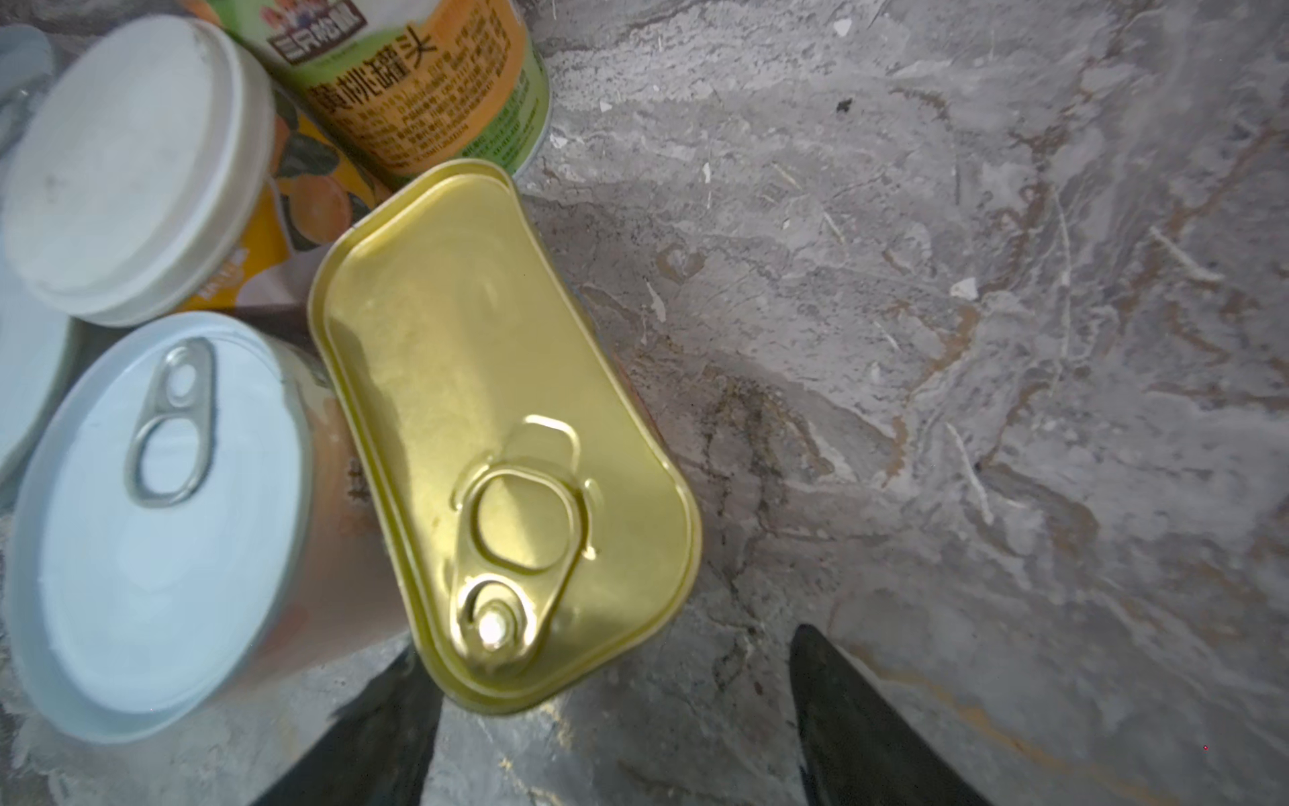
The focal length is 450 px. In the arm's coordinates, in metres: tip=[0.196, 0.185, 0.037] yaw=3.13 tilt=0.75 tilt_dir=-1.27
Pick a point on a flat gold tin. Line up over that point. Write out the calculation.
Flat gold tin: at (489, 418)
Where the gripper would land: (607, 651)
Error right in the image ≈ -0.019 m
Error up in the image ≈ 0.044 m
Image right, in the arm's axes = (cos(yaw), sin(yaw)) = (cos(3.13), sin(3.13)) = (-1.000, 0.012)
Image up, in the arm's axes = (-sin(yaw), cos(yaw)) = (-0.012, -1.000)
Move = error right * image right + error up * image up = -0.019 * (-1.000, 0.012) + 0.044 * (-0.012, -1.000) = (0.018, -0.044) m
New position = tip + move = (0.196, 0.185) + (0.018, -0.044) = (0.214, 0.141) m
Distance to move = sqrt(0.018^2 + (-0.044)^2) = 0.048 m
Lined up already (within 0.02 m)? 0.048 >= 0.02, so no
